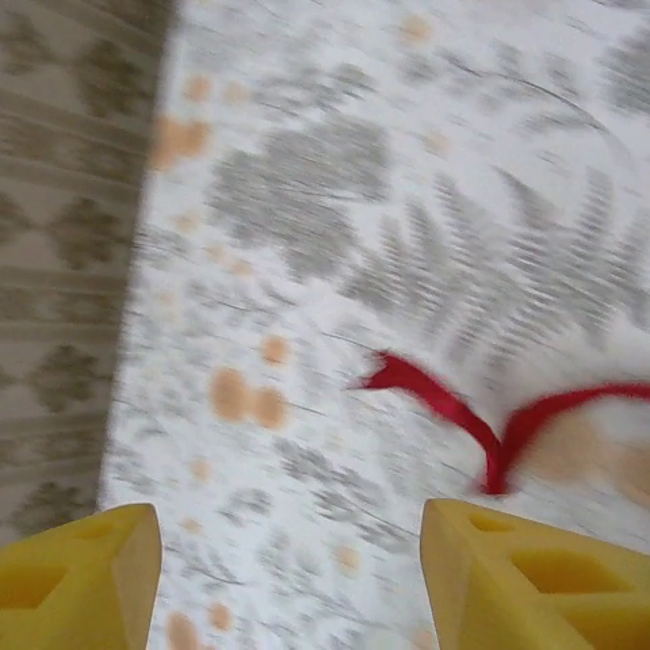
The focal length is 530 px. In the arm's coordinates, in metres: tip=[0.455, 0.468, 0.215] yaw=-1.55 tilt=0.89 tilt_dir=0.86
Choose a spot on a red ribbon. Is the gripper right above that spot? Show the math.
Red ribbon: at (526, 423)
Going straight down, the gripper lands at: (579, 433)
Offset right in the image ≈ -0.023 m
Offset up in the image ≈ 0.003 m
Image right, in the arm's axes = (cos(yaw), sin(yaw)) = (cos(-1.55), sin(-1.55)) = (0.021, -1.000)
Image up, in the arm's axes = (-sin(yaw), cos(yaw)) = (1.000, 0.021)
Move = offset right · image right + offset up · image up = -0.023 · (0.021, -1.000) + 0.003 · (1.000, 0.021) = (0.003, 0.023) m
New position = tip + move = (0.455, 0.468) + (0.003, 0.023) = (0.458, 0.491) m
Distance to move = √(0.003² + 0.023²) = 0.023 m
Lined up (within 0.02 m)? 0.023 ≥ 0.02, so no
